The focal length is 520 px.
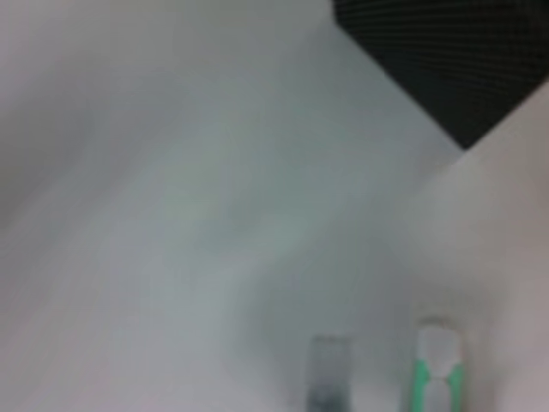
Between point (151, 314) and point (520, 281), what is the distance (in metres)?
0.137

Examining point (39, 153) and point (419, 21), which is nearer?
point (419, 21)

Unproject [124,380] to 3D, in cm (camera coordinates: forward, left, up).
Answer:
(20.2, 6.0, -6.7)

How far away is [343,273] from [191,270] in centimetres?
5.9

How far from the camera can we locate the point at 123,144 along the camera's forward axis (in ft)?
0.687

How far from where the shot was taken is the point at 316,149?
0.650ft

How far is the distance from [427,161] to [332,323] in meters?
0.069

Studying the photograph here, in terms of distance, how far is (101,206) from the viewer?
0.684ft

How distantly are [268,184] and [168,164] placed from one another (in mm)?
41

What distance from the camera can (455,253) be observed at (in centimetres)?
18.9

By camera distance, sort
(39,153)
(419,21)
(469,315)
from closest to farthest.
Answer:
(419,21) → (469,315) → (39,153)

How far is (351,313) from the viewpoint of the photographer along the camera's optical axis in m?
0.192

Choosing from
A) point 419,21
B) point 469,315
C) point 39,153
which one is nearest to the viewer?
point 419,21

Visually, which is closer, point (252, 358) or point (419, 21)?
point (419, 21)

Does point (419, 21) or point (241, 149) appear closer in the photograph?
point (419, 21)

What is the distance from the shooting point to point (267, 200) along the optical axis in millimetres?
200

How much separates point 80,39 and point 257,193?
99mm

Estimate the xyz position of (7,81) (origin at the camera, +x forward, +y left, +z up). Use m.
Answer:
(0.219, 0.114, 0.052)

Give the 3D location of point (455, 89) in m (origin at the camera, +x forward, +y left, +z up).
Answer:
(0.149, -0.050, 0.033)

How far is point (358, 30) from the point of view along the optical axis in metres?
0.182

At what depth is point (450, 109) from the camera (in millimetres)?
165

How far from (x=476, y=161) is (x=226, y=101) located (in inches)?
3.81

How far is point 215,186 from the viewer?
20.3cm
